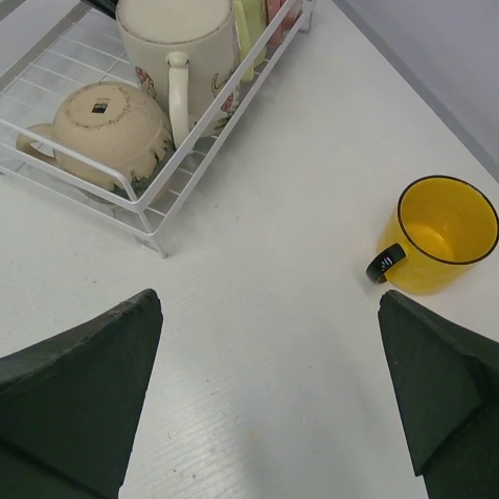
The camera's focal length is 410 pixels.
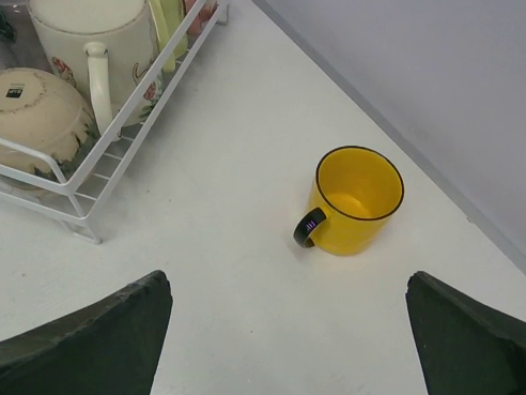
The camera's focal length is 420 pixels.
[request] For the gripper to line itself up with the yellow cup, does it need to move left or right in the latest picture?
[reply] right
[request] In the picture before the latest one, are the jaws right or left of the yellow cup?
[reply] left
